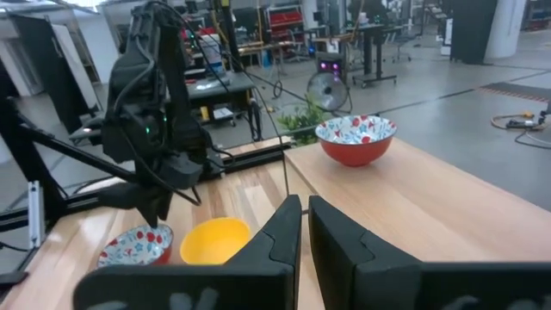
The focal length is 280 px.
Prompt: If the yellow bowl at (x=219, y=237) were picked up and set down at the mini bowl at (x=364, y=145), which way would it have moved across the image: left or right?
Response: right

Prompt: Assuming the yellow bowl at (x=219, y=237) stays put, should the mini bowl at (x=364, y=145) be carried down or up in the picture to reach it?
Response: down

Prompt: Does the width of the mini bowl at (x=364, y=145) fall short of 0.2 m? Write 1 for yes and 0 for no.
Response: 1

